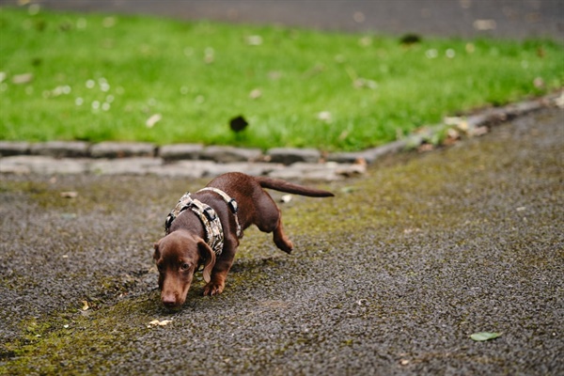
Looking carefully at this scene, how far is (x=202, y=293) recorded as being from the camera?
368cm

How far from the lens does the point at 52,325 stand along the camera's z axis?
3457mm

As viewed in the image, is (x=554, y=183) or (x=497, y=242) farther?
(x=554, y=183)

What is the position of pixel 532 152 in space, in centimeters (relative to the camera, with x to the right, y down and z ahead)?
(188, -26, 557)

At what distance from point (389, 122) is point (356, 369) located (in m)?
3.63

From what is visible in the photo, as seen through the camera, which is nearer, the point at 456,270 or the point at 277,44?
the point at 456,270

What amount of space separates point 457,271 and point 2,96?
526 cm

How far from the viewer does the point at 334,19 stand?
9773 mm

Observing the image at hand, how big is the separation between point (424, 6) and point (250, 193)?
6990mm

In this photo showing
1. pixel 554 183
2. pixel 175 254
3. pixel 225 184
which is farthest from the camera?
pixel 554 183

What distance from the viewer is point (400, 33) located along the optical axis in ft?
29.1

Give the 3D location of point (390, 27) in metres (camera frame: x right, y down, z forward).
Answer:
(1.34, -1.98, 9.19)

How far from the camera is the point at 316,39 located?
28.5 ft

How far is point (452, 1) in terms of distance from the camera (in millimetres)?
10320

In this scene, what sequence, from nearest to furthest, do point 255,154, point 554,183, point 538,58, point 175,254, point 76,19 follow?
point 175,254 → point 554,183 → point 255,154 → point 538,58 → point 76,19

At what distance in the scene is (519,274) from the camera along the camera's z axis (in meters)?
3.64

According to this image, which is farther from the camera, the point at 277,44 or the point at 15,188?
the point at 277,44

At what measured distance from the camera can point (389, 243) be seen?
13.7 ft

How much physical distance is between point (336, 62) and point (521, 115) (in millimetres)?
2210

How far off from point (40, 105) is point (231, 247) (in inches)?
158

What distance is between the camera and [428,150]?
19.3 feet

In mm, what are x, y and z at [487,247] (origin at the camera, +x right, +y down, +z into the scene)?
(1109, 322, 4012)

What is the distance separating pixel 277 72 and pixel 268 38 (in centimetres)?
139
